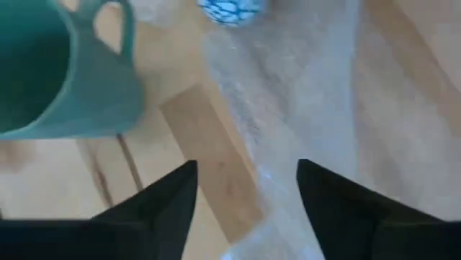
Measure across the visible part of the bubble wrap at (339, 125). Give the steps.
Physical size ≈ 16.2 cm
Endpoints: (241, 134), (441, 117)
Size in pixels = √((441 - 241)² + (134 - 117)²) = 201 px
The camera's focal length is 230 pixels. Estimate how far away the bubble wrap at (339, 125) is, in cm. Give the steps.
Depth = focal length · physical size / size in pixels = 230 · 16.2 / 201 = 18.5 cm
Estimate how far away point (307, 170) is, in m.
0.094
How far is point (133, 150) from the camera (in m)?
0.217
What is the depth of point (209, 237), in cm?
19.9
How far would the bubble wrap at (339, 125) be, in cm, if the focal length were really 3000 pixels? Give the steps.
Depth = focal length · physical size / size in pixels = 3000 · 16.2 / 201 = 241.8 cm
